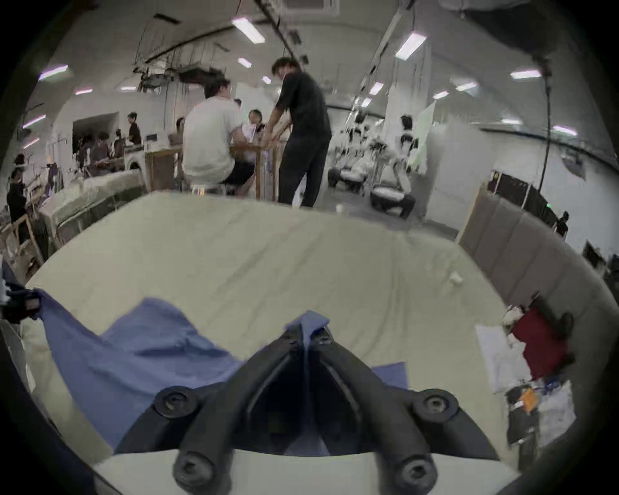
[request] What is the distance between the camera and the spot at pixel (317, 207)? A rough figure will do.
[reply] About 2425 mm
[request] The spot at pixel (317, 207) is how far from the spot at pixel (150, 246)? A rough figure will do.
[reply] About 2129 mm
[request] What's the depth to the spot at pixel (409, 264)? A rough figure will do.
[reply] About 593 mm
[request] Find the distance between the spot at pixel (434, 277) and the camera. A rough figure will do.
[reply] About 541 mm
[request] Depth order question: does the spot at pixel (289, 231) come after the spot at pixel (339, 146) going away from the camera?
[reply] No
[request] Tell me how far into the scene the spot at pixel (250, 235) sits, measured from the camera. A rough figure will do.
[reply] About 612 mm
